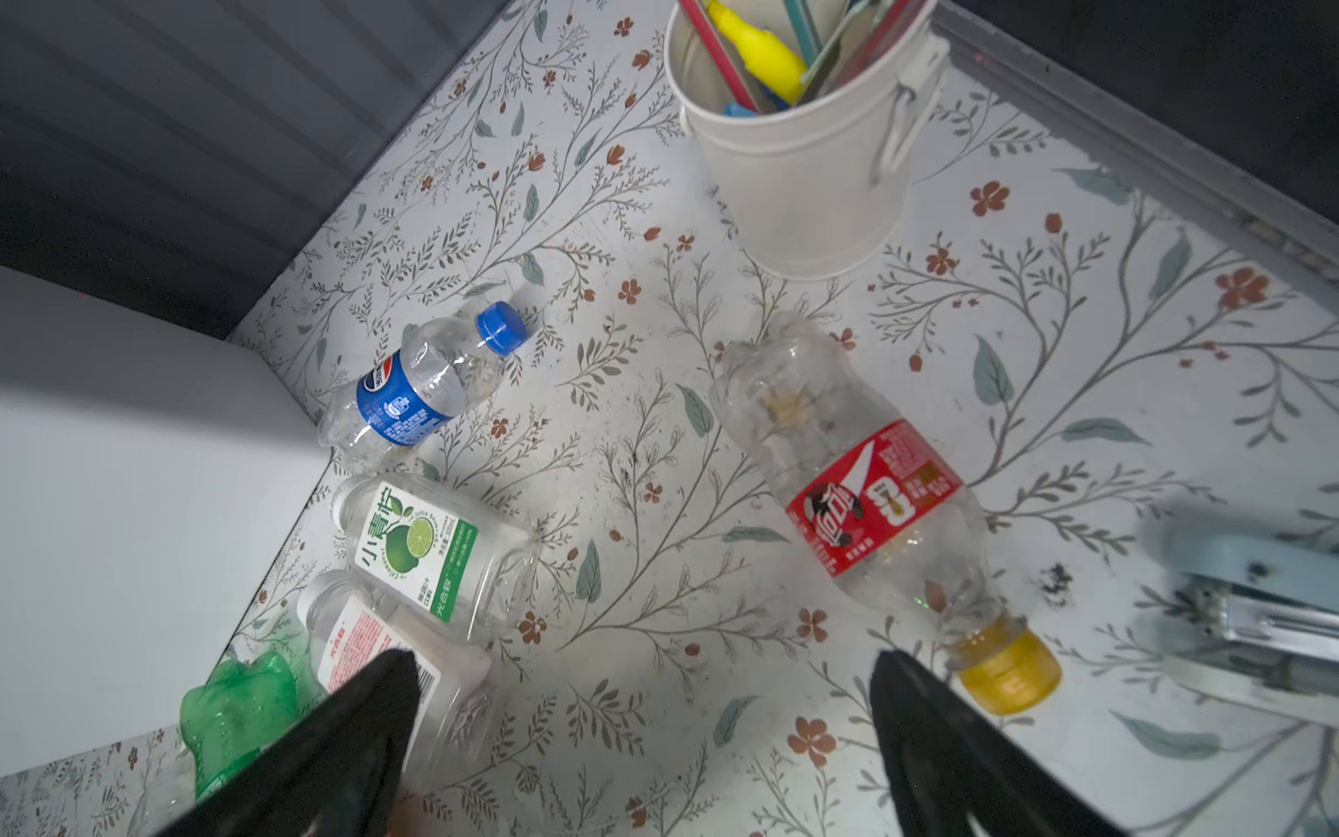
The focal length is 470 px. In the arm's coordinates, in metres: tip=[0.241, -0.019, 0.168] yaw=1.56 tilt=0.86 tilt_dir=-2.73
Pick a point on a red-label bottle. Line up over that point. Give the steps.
Red-label bottle: at (870, 493)
Where the gripper would land: (777, 607)
Offset right in the picture ~ 0.047 m
Offset up in the picture ~ 0.042 m
Picture right, in the arm's axes = (cos(yaw), sin(yaw)) = (cos(1.56), sin(1.56)) = (0.011, 1.000)
Picture up, in the arm's axes = (-sin(yaw), cos(yaw)) = (-1.000, 0.011)
Move = offset right * picture right + offset up * picture up = 0.047 * (0.011, 1.000) + 0.042 * (-1.000, 0.011) = (-0.041, 0.047) m
Target = tip + move = (0.241, -0.019) + (-0.041, 0.047) = (0.200, 0.028) m
Distance to move = sqrt((-0.041)**2 + 0.047**2) = 0.062 m
Lined up before moving (within 0.02 m)? 0.062 >= 0.02, so no
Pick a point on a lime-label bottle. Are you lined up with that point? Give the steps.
Lime-label bottle: at (427, 552)
Where the gripper would land: (777, 607)
Offset right in the picture ~ -0.196 m
Offset up in the picture ~ 0.027 m
Picture right, in the arm's axes = (cos(yaw), sin(yaw)) = (cos(1.56), sin(1.56)) = (0.011, 1.000)
Picture up, in the arm's axes = (-sin(yaw), cos(yaw)) = (-1.000, 0.011)
Move = offset right * picture right + offset up * picture up = -0.196 * (0.011, 1.000) + 0.027 * (-1.000, 0.011) = (-0.029, -0.196) m
Target = tip + move = (0.241, -0.019) + (-0.029, -0.196) = (0.212, -0.215) m
Distance to move = sqrt((-0.029)**2 + (-0.196)**2) = 0.198 m
Lined up (within 0.02 m)? 0.198 >= 0.02, so no
